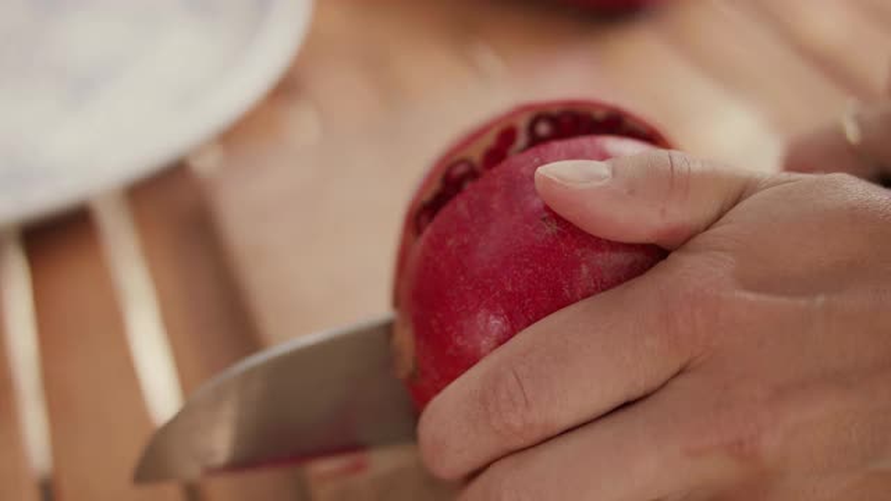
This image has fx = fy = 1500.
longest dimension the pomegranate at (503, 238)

81 mm.

